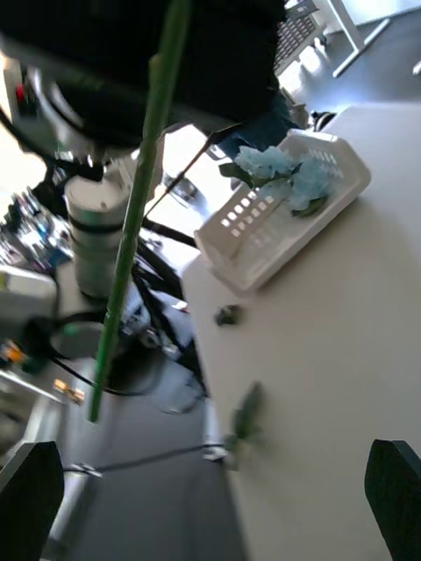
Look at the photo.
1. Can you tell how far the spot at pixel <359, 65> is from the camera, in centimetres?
298.2
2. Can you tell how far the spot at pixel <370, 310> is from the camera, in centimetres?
52.4
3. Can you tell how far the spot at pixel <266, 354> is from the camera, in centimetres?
63.0
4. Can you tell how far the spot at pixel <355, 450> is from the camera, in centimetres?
42.2
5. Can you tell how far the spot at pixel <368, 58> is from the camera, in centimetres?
293.0
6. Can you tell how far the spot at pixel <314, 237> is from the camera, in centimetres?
73.0
